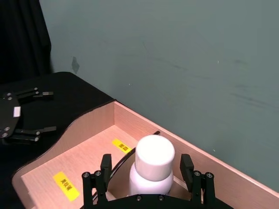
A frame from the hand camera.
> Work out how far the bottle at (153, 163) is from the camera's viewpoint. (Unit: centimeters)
I'd estimate 14.1 centimeters.
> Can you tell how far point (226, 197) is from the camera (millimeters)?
I'd say 220 millimeters.
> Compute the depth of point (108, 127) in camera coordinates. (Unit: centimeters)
It's 33.7 centimeters away.
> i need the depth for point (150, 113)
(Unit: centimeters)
50.9 centimeters from the camera.
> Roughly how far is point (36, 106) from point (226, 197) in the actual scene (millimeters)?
roughly 548 millimeters
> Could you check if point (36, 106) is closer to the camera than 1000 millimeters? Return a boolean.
True
